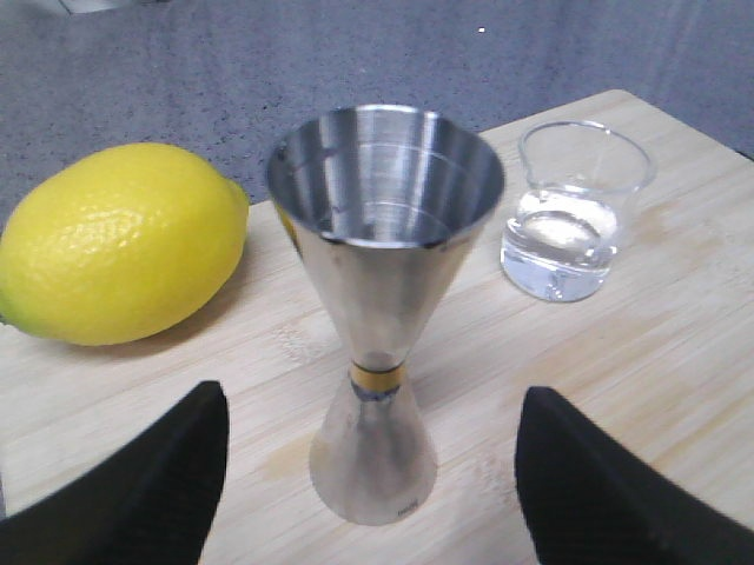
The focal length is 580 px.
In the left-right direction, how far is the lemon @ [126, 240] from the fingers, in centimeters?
left 7.8
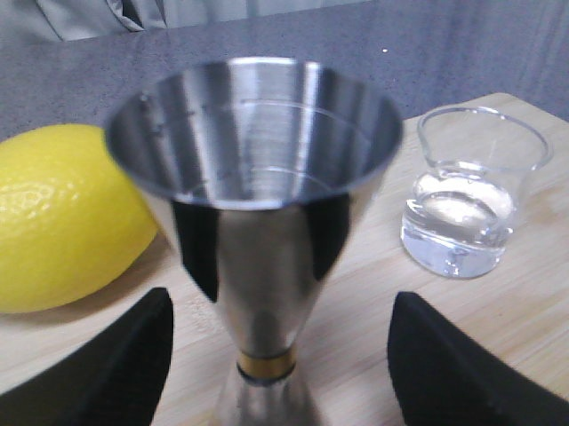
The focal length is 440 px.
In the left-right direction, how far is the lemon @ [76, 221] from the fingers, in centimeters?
left 7.1
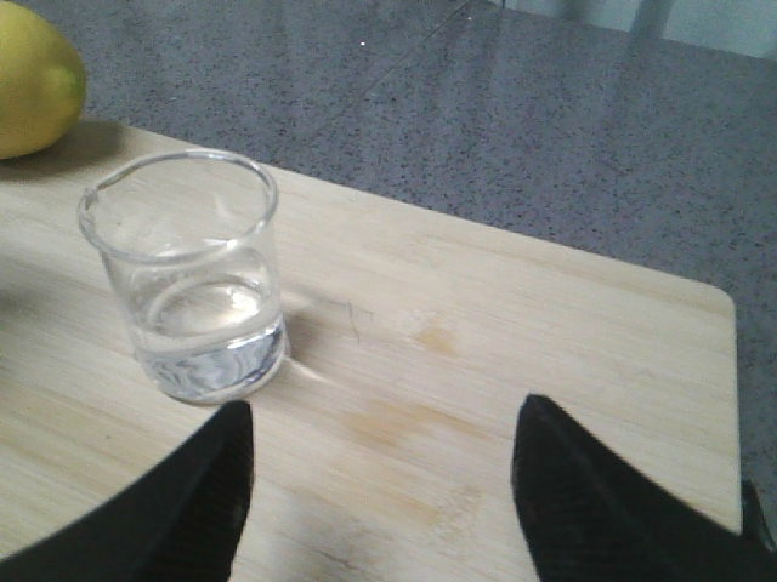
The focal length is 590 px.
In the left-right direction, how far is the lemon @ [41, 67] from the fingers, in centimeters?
left 13.8
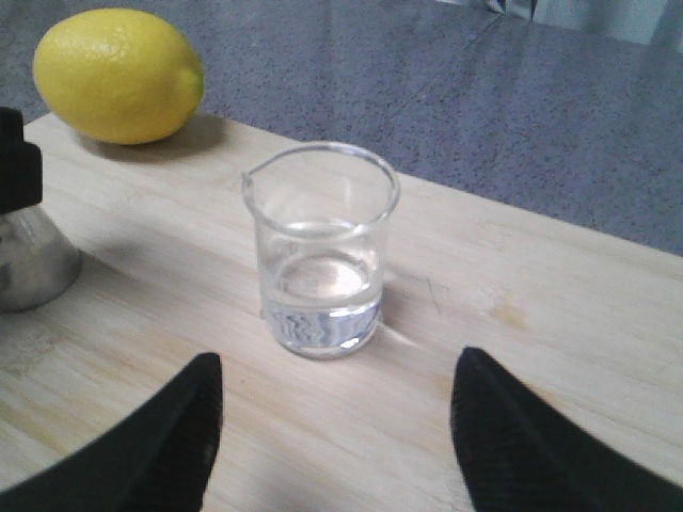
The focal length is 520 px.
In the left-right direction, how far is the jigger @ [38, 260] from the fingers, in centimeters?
left 11.5
